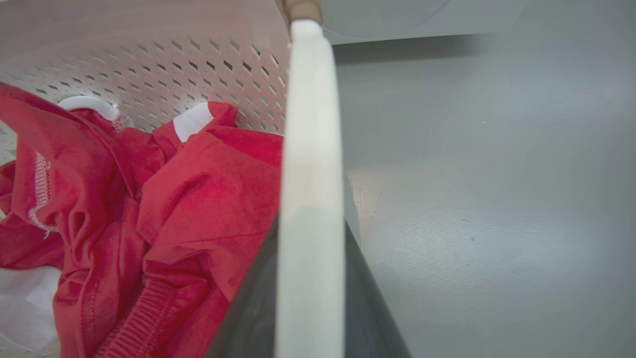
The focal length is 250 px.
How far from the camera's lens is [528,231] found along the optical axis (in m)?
0.170

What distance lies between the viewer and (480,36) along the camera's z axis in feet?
0.680

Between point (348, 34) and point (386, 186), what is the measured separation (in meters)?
0.146

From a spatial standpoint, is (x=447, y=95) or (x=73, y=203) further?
(x=447, y=95)

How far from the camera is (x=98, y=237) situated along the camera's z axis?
134mm

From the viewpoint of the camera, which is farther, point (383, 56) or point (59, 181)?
point (383, 56)

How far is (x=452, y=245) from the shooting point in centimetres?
17.8

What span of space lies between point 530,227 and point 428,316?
97mm

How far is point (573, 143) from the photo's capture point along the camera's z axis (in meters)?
0.175

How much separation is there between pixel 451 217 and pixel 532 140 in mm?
86

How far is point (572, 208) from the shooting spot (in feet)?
0.547

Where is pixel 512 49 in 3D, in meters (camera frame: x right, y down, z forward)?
(0.163, -0.126, 0.200)

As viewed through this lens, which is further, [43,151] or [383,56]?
[383,56]

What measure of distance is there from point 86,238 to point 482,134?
27.3cm

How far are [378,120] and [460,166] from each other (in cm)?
7.5

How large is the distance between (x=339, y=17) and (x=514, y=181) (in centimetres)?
19.4

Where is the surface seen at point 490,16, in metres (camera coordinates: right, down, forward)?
(0.144, -0.153, 0.197)

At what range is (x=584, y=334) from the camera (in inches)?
5.71

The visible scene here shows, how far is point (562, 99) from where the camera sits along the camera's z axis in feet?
0.602

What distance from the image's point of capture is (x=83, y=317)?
114mm

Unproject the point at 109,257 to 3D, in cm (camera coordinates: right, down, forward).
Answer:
(-11.5, 3.2, 13.2)
